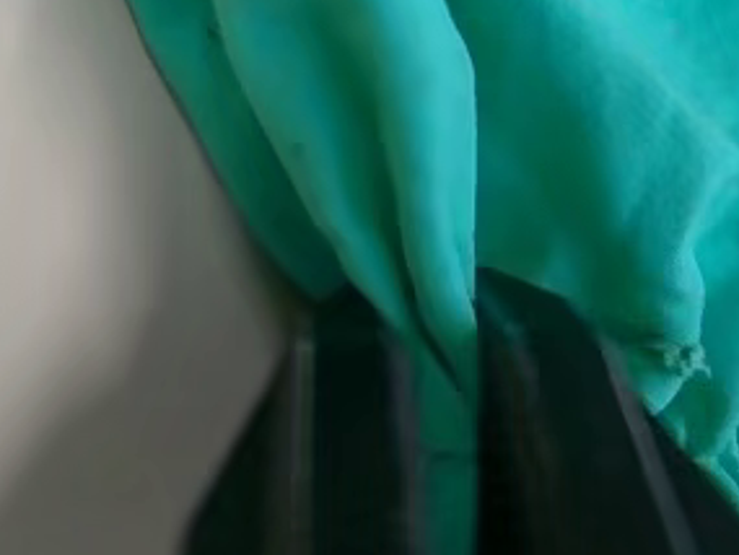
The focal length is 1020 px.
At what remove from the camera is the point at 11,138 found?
3.29 inches

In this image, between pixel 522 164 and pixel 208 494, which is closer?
pixel 208 494

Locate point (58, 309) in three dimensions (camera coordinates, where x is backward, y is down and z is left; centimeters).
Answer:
(-8.2, 0.3, 2.6)

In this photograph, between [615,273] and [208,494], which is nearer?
[208,494]

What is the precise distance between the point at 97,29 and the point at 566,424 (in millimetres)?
54

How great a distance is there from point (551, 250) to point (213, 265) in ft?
0.10

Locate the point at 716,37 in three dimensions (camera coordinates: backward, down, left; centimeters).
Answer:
(-12.3, -2.8, -4.1)

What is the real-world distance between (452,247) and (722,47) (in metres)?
0.06

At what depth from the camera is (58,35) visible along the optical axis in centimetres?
8.8

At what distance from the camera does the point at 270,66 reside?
8.2 centimetres

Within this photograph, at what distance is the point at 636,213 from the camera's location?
0.305 feet

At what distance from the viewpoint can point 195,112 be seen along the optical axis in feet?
0.30

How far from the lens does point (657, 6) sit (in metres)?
0.12

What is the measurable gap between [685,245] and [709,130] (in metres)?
0.01

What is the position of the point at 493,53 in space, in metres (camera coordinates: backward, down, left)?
(-0.092, -0.020, -0.011)

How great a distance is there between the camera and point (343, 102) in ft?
0.27

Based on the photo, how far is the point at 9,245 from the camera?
81 mm

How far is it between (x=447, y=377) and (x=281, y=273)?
23mm

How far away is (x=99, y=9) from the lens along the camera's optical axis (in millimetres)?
91
